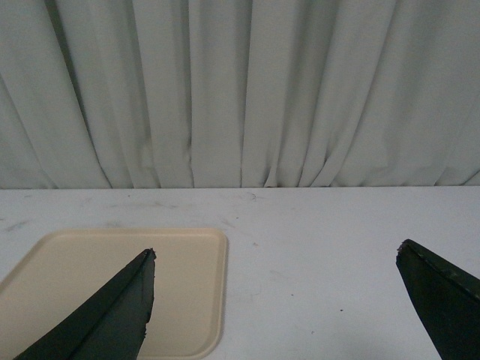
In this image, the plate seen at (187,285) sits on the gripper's left.
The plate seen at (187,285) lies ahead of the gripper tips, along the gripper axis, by 211 mm.
